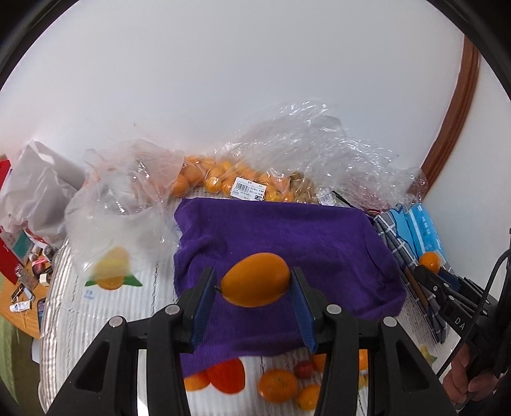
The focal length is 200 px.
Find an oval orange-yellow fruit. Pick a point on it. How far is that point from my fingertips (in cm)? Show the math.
Where the fingertips would meet: at (252, 273), depth ~ 13.1 cm
Oval orange-yellow fruit: at (255, 279), depth ~ 10.6 cm
Forward = object depth - fingertip depth = 10.6 - 13.1 = -2.5 cm
Right of the fingertips ~ 0.2 cm
Down from the fingertips ~ -0.3 cm
Distance = sqrt(forward**2 + right**2 + down**2) = sqrt((-2.5)**2 + 0.2**2 + (-0.3)**2) = 2.5 cm
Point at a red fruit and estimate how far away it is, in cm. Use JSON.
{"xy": [227, 376], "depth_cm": 16.5}
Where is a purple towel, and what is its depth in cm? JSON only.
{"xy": [287, 234], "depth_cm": 32.3}
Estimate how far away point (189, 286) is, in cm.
19.7
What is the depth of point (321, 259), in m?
0.293
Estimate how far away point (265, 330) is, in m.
0.206
